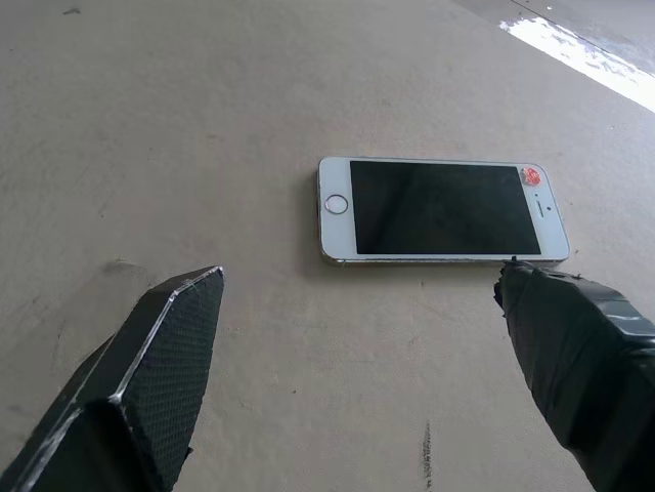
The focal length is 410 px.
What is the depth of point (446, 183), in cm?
19.1
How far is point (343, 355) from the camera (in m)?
0.155
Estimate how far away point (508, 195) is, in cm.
19.4
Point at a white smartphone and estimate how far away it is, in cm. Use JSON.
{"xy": [360, 204], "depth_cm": 18.0}
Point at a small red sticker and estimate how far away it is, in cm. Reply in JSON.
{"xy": [530, 174], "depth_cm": 20.1}
